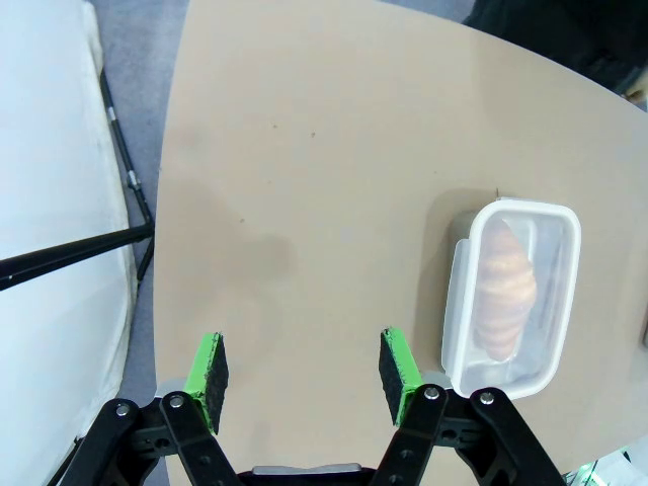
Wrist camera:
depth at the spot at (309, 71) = 30 cm
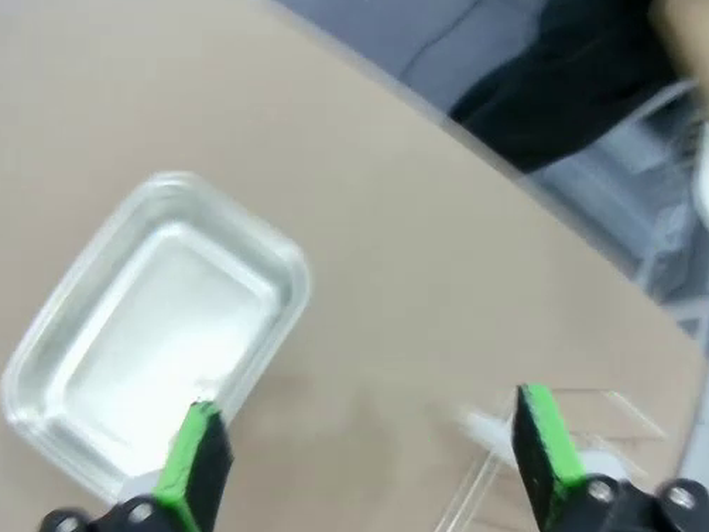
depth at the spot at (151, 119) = 38 cm
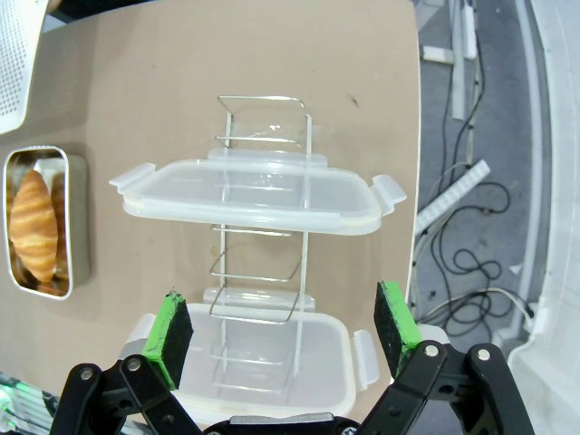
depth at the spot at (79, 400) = 7 cm
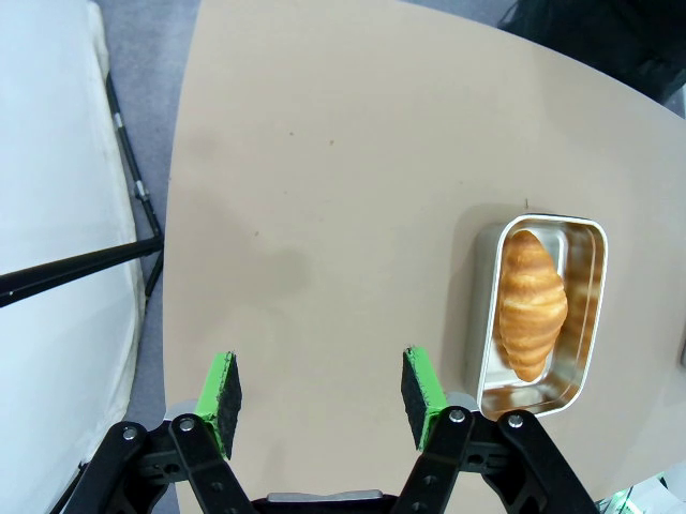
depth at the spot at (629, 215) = 36 cm
